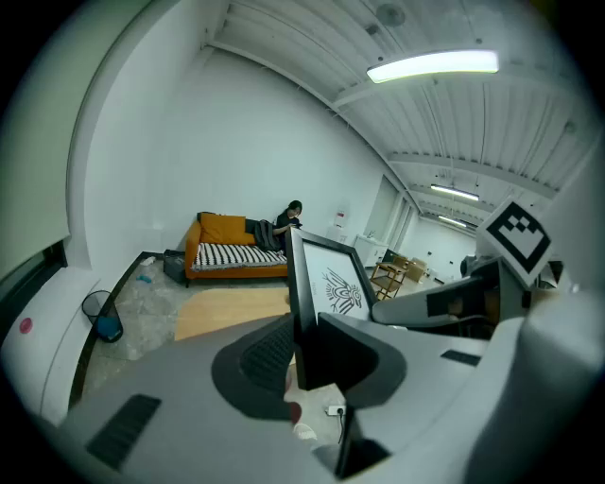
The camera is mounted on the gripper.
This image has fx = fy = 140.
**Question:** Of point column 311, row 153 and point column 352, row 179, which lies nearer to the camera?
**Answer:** Point column 311, row 153

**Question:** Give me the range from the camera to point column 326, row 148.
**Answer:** 2.12 m

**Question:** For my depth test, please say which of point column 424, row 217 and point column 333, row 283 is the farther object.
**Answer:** Point column 424, row 217

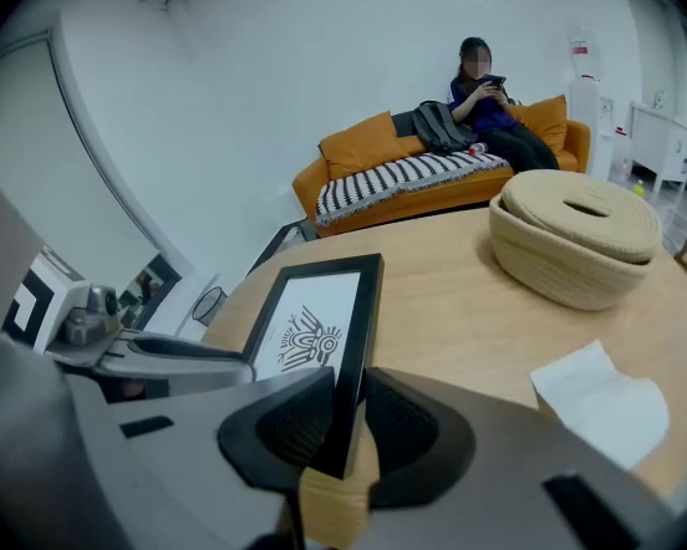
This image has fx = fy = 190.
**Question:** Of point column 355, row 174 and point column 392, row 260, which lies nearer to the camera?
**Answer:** Point column 392, row 260

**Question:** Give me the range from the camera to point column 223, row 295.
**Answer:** 0.99 m

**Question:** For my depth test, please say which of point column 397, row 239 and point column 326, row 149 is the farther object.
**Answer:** Point column 326, row 149

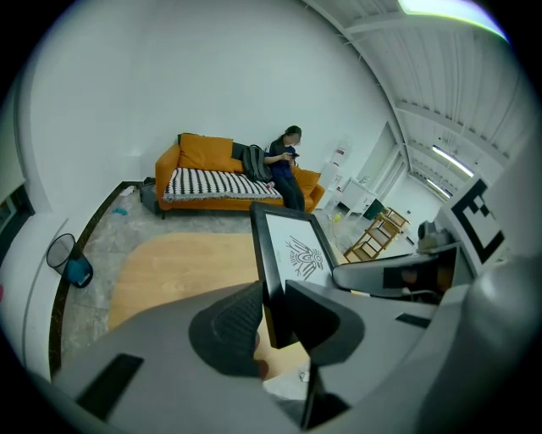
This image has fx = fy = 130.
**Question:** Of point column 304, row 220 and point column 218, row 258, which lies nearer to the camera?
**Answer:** Point column 304, row 220

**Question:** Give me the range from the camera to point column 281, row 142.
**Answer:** 1.44 m

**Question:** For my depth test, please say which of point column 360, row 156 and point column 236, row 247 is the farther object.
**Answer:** Point column 360, row 156

